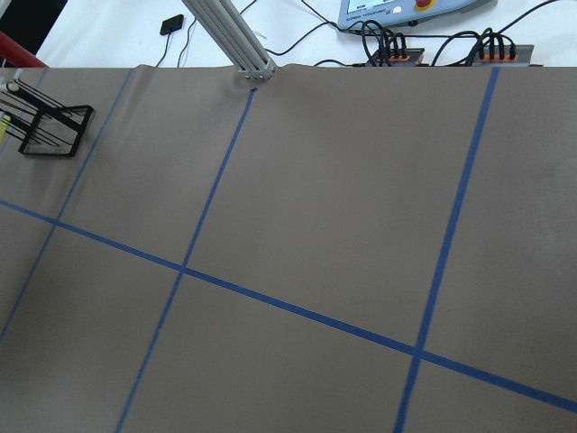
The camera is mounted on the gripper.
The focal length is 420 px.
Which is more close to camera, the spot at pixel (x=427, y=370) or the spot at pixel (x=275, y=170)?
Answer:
the spot at pixel (x=427, y=370)
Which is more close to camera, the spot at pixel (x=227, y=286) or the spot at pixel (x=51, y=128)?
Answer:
the spot at pixel (x=227, y=286)
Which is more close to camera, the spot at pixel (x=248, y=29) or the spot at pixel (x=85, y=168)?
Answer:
the spot at pixel (x=248, y=29)
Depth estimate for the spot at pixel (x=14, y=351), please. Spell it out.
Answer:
eighty-two centimetres
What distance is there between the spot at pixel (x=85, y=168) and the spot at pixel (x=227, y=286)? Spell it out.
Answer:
fifty-one centimetres
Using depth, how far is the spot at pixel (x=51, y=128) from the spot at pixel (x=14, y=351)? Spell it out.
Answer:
fifty-five centimetres
